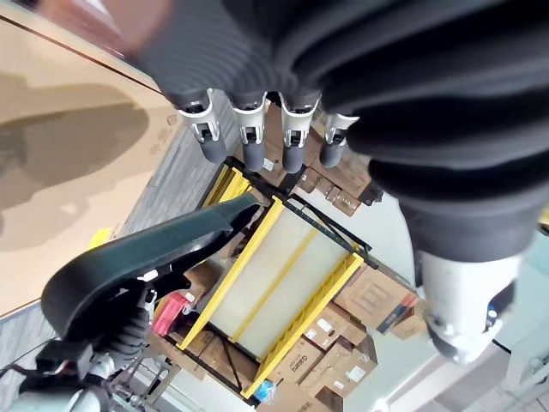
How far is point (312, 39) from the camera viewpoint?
52 millimetres

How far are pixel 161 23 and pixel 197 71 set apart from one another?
0.61 inches

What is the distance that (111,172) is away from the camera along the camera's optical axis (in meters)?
0.402

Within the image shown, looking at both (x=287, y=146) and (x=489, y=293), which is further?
(x=287, y=146)

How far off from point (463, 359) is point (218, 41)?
172 millimetres

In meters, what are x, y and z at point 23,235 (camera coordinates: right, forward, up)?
(-0.316, 0.329, -0.015)

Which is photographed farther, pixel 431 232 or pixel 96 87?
pixel 96 87

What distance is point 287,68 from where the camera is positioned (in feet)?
0.213

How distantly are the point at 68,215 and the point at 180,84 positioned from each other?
396 millimetres

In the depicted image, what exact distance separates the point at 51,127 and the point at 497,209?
1.267ft

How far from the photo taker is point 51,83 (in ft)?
0.862

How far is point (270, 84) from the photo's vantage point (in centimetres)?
7.9

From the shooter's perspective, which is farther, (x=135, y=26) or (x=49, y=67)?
(x=49, y=67)

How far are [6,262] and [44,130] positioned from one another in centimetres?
18.2

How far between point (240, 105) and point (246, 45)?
2.56 inches

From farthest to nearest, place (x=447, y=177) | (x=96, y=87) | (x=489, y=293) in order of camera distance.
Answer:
(x=96, y=87) > (x=489, y=293) > (x=447, y=177)

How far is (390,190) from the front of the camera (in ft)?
0.272

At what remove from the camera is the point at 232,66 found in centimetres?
7.2

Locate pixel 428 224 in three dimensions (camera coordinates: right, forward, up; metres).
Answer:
(0.044, 0.078, 0.000)

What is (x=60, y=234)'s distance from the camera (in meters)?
0.386

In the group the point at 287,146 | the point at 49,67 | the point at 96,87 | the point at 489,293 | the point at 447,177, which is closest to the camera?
the point at 447,177

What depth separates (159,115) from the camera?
0.425 m

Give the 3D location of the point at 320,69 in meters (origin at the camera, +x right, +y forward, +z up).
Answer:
(0.009, 0.060, 0.034)
